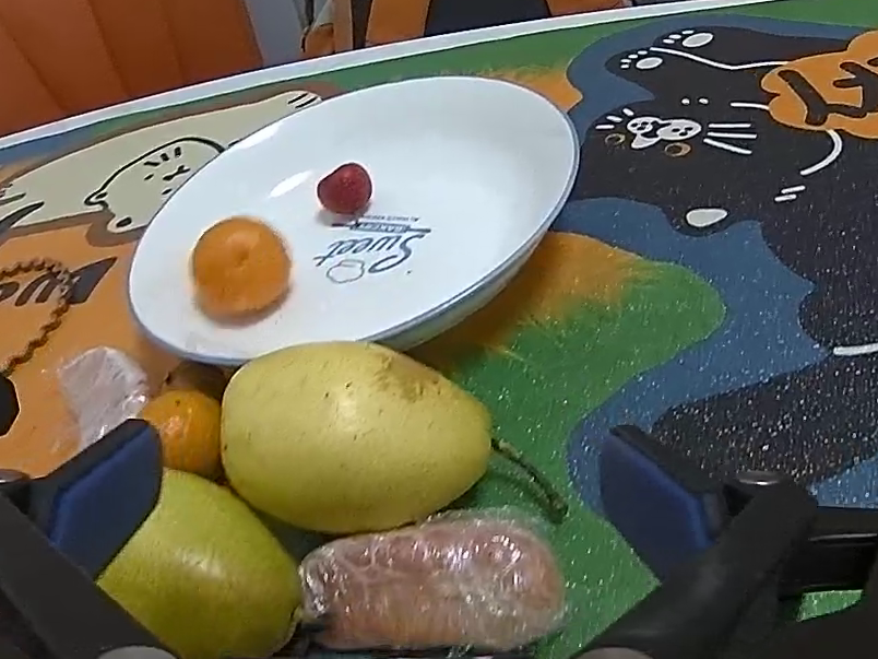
(1) Rotate this image 180 degrees: would the yellow pear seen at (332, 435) then appear lower than the small red fruit seen at (344, 193)?
Solution: no
(2) If the yellow pear and the small red fruit seen at (344, 193) were towed in a line straight toward the camera, would the yellow pear be in front?
Solution: yes
(3) Suppose you list the objects from nearest to farthest relative to the camera. Is the yellow pear listed earlier than the small red fruit seen at (344, 193)?
Solution: yes
